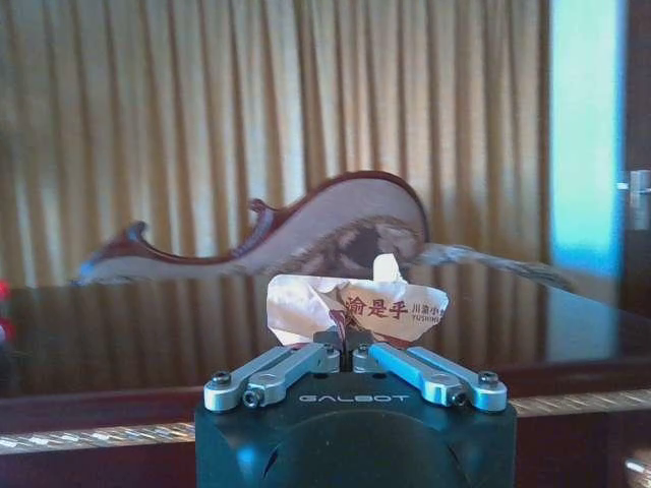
* **pixel (269,24) vs pixel (189,269) nearer:** Pixel (189,269)
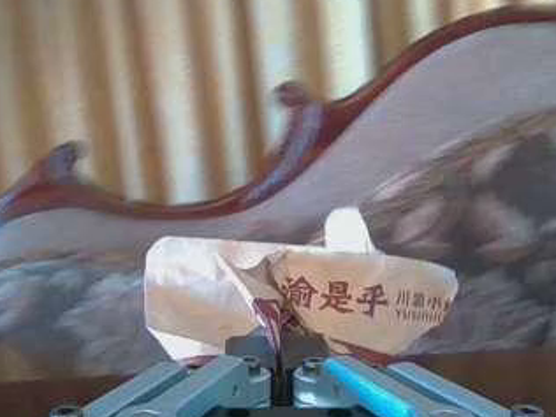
* **pixel (83,217) vs pixel (453,187) nearer:** Pixel (453,187)
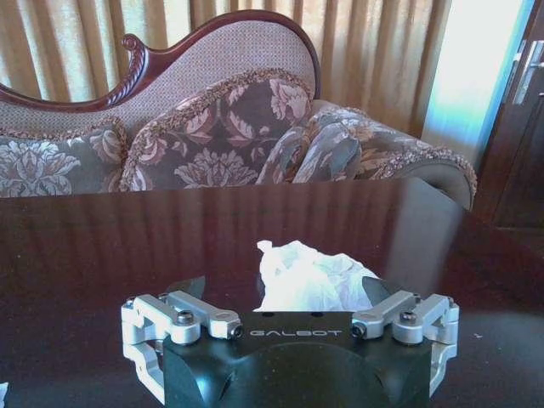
* **pixel (405,36) vs pixel (139,156) nearer:** Pixel (139,156)
